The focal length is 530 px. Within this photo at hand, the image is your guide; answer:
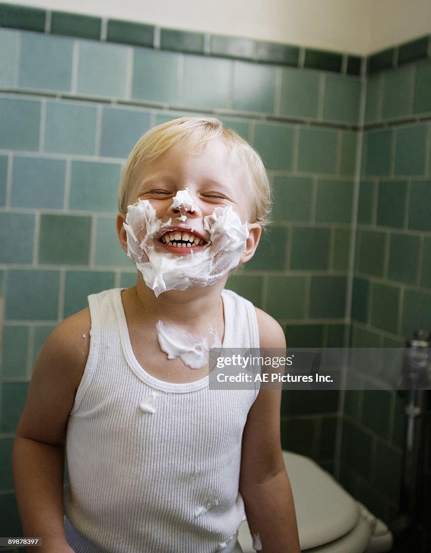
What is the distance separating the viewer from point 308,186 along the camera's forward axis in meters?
1.46

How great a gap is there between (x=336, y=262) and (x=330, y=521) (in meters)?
0.70

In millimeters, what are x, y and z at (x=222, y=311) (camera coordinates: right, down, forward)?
(12, 60, 899)

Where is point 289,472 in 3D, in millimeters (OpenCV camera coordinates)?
(174, 460, 1253)

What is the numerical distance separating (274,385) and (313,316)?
651mm

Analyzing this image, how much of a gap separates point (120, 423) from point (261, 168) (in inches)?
18.2

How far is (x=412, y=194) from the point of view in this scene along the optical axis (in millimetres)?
1298

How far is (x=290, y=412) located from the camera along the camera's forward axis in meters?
1.50

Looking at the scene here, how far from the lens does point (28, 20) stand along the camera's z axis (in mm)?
1193

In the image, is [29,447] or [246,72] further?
[246,72]

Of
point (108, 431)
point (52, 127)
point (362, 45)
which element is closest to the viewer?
point (108, 431)

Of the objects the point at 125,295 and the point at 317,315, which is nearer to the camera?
the point at 125,295

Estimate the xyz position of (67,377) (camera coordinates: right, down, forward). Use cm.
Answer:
(-22, 15, 78)

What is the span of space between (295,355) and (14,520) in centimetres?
78

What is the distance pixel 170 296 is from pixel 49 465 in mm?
315

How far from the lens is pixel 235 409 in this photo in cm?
83

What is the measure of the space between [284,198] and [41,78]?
0.67 meters

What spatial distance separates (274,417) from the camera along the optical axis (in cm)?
89

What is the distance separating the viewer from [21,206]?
124 cm

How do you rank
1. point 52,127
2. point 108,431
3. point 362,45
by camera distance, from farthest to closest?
point 362,45
point 52,127
point 108,431

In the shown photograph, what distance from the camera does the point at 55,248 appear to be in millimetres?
1273

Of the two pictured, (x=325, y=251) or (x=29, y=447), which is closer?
(x=29, y=447)

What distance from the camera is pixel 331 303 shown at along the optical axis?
5.00ft
